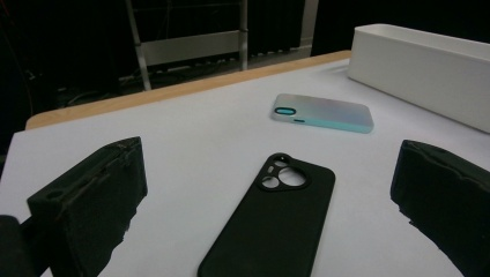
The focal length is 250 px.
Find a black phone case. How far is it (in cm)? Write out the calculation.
Pixel: (266, 244)
Edges: (234, 213), (320, 236)
Apparent size = sqrt((320 - 234)^2 + (236 - 213)^2) = 89 px
Real size ≈ 7.6 cm
Depth = focal length * real size / apparent size = 250 * 7.6 / 89 = 21.3 cm
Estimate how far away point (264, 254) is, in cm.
19.4
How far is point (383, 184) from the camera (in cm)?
27.2
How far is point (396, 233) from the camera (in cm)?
22.2
